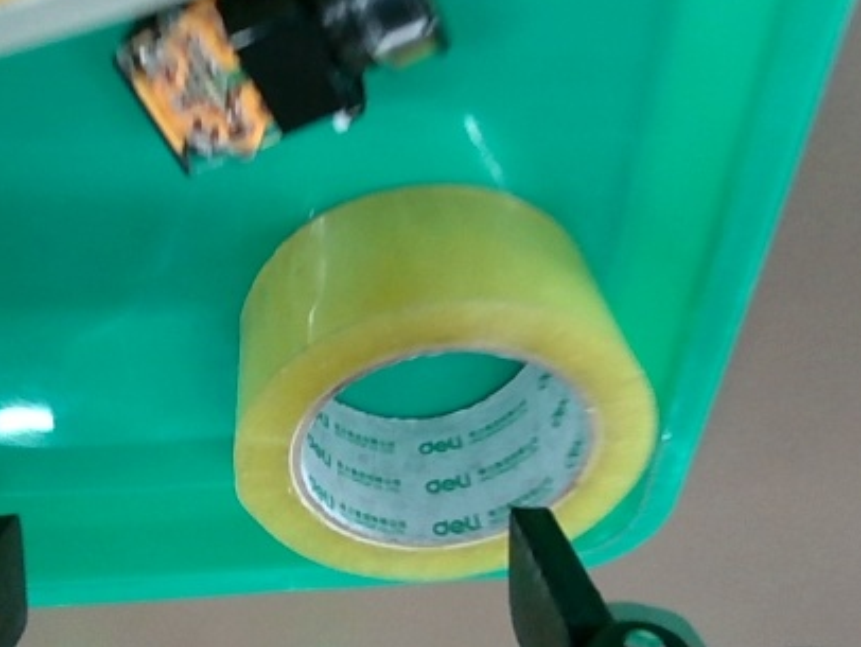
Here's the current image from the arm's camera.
Edge to edge, how wide is the tape at (x=412, y=272)?

10.3 cm

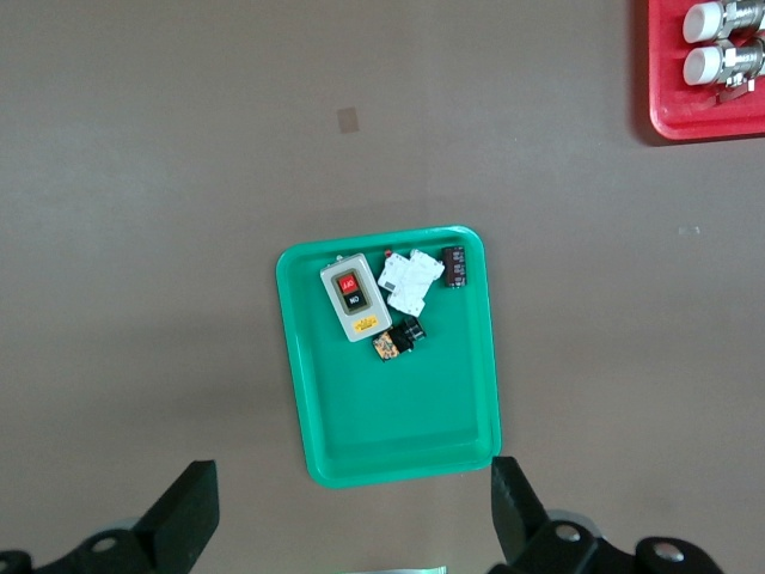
Edge to edge, how wide is the green tray at (x=415, y=415)?

26.1 cm

